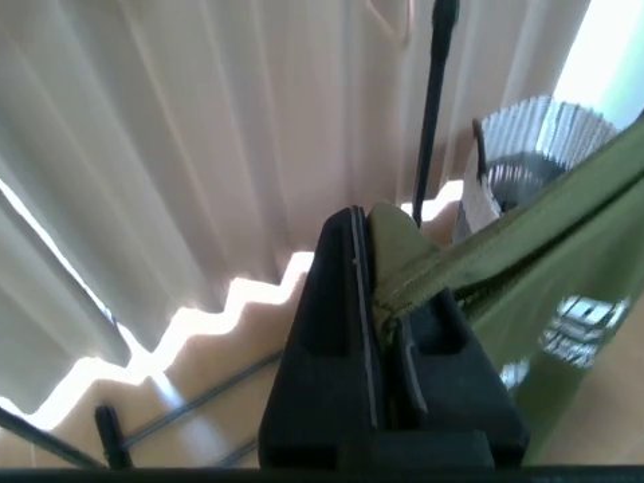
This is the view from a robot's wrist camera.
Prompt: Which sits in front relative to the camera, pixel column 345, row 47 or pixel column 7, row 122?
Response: Pixel column 7, row 122.

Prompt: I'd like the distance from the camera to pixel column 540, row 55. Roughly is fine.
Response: 44 inches.

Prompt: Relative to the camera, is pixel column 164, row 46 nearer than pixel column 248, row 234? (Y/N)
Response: Y.

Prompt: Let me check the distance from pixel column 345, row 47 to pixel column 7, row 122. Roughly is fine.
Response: 22 inches.

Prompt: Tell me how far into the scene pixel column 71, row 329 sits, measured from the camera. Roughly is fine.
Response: 38 inches.

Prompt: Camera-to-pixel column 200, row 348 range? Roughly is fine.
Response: 44 inches.

